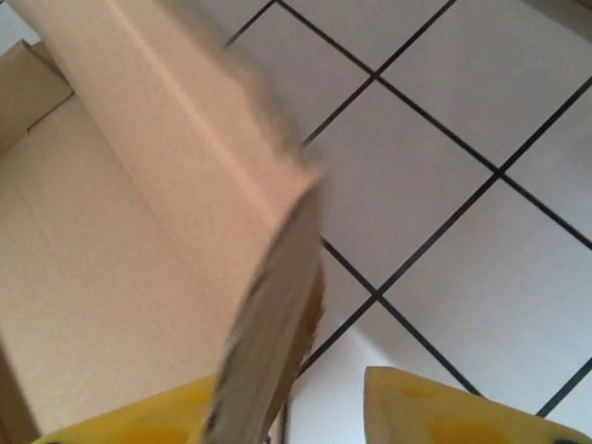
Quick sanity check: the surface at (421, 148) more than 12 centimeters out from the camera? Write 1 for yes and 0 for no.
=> 1
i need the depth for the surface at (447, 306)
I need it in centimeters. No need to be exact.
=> 26
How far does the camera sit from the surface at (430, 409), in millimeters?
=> 72
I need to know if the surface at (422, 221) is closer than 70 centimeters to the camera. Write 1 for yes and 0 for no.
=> 1
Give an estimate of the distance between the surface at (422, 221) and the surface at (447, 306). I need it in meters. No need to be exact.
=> 0.05
